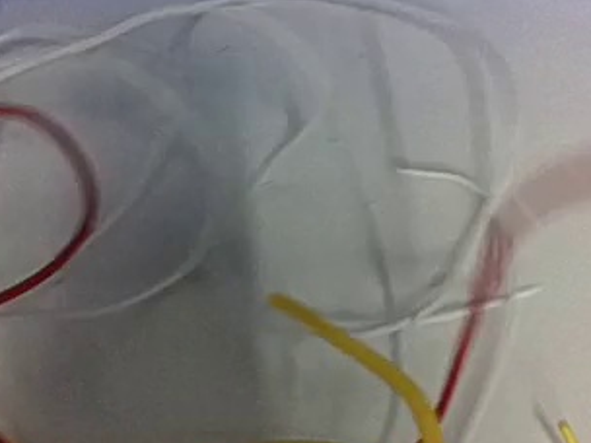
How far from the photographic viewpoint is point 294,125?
0.145 metres

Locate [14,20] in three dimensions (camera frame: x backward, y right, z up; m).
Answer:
(-0.158, -0.073, 0.053)

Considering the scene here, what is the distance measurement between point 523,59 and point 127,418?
12.3 cm

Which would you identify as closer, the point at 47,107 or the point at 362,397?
the point at 362,397

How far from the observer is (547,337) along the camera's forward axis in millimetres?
126

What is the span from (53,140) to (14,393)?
0.187 feet

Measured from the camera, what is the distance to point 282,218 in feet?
0.445

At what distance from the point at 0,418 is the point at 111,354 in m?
0.026

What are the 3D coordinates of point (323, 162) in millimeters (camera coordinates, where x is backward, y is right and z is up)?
(-141, 6, 13)

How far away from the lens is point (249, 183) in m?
0.139

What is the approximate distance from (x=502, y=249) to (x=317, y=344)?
0.044 meters

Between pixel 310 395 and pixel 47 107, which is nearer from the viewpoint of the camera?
pixel 310 395

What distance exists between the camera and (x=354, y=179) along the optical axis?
5.49 inches

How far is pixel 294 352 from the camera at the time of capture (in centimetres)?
12.4

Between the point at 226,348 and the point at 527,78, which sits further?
the point at 527,78

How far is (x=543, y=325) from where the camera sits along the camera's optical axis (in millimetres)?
127

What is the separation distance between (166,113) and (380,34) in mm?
55

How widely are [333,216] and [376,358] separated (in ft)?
0.100

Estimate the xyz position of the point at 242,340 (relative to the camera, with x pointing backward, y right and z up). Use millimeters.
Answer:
(-125, -10, -23)

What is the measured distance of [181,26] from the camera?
156 millimetres

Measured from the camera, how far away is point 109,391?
0.121 m
